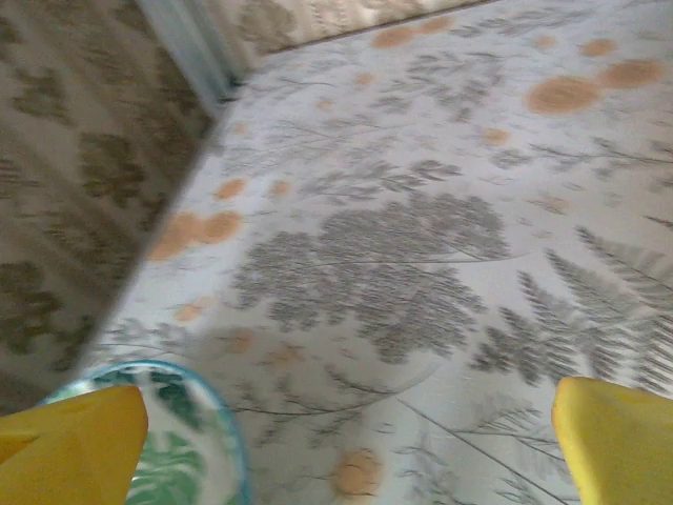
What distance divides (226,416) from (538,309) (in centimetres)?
13.6

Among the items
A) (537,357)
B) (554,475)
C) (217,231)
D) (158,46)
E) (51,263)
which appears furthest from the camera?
(158,46)

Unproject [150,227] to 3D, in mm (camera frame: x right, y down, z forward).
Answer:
(-184, -25, 397)

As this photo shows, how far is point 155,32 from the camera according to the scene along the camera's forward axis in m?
0.412

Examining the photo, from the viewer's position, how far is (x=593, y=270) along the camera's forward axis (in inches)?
7.18

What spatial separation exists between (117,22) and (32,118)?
0.442ft

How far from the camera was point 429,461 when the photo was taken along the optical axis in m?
0.157

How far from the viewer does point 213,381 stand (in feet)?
0.691

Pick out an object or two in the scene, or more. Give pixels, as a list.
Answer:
- glass bowl [229,426]

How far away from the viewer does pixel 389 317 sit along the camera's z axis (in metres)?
0.201

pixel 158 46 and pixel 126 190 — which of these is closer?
pixel 126 190

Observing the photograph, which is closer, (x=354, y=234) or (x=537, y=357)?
(x=537, y=357)

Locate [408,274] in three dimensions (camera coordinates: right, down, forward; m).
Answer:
(0.036, 0.011, 0.213)

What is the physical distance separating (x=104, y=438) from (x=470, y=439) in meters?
0.129

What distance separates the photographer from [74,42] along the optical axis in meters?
0.332

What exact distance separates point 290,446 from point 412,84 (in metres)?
0.270

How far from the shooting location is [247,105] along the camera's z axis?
15.21 inches

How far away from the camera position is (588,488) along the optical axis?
0.082 meters
